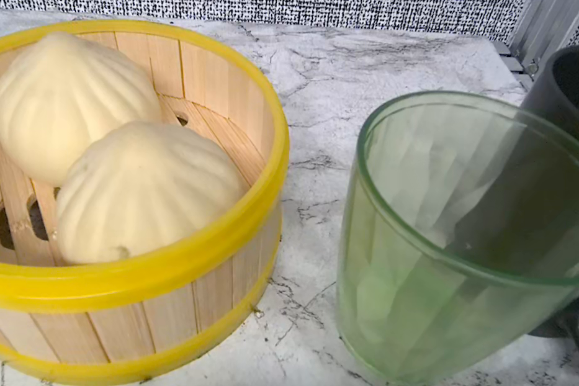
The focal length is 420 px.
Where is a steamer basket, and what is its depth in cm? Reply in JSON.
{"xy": [76, 287], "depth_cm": 13.3}
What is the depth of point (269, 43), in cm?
36.4
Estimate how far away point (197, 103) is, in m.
0.25
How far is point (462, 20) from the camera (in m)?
0.40
